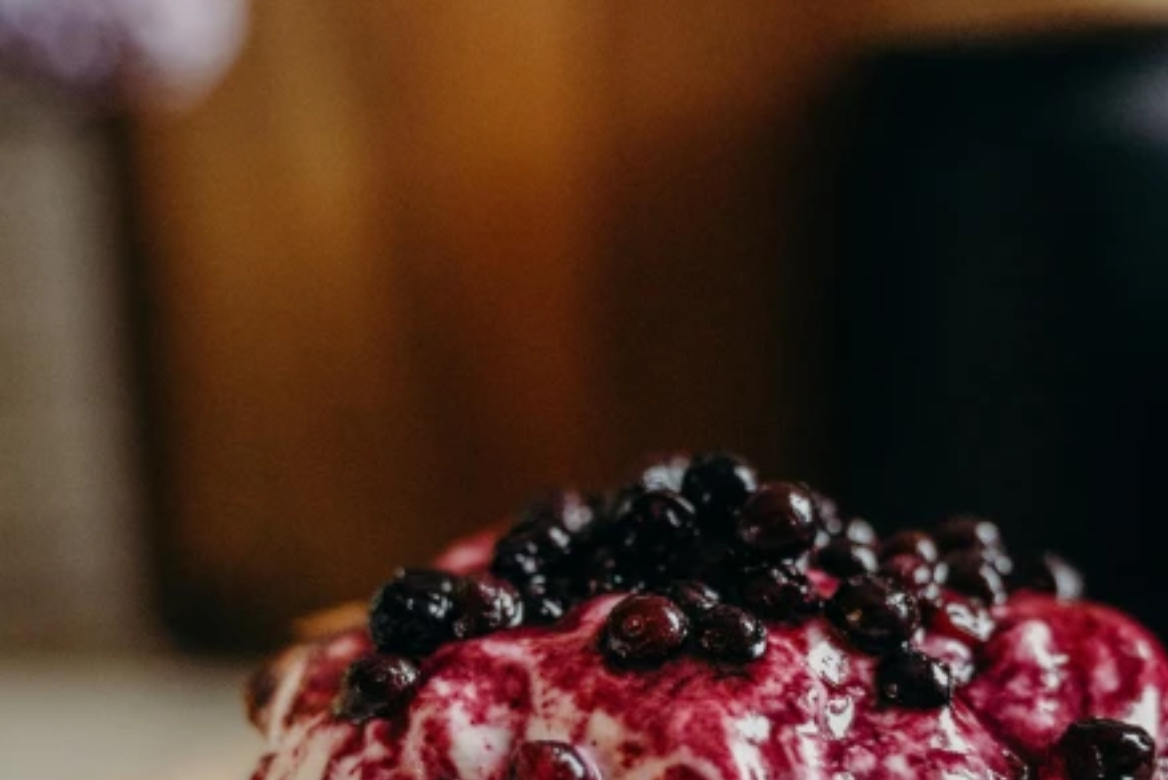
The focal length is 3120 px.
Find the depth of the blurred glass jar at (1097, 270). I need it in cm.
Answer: 61.0 cm
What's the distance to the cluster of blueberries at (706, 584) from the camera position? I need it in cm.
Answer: 33.0 cm
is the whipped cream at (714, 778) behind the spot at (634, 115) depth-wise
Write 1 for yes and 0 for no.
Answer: 0
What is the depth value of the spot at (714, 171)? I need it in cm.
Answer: 67.9 cm
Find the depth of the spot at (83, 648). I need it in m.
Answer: 0.750 m
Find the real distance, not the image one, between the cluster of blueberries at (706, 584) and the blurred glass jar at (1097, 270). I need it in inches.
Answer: 11.8 in
